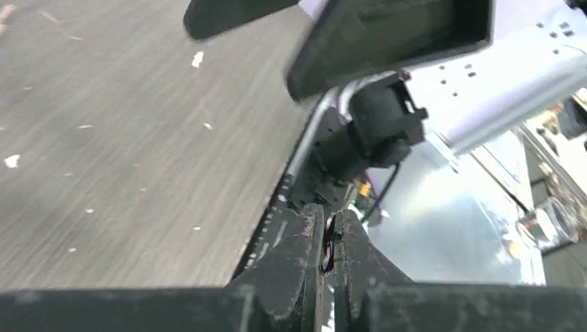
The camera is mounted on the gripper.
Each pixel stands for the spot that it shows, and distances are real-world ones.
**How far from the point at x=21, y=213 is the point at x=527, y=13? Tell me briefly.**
69.6 centimeters or so.

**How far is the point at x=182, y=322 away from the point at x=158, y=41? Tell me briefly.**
50.3 centimeters or so.

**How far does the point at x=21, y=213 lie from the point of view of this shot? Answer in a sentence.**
The camera is 33.1 centimeters from the point at x=21, y=213.

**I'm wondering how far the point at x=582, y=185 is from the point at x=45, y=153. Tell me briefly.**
Best guess: 136.1 centimeters.

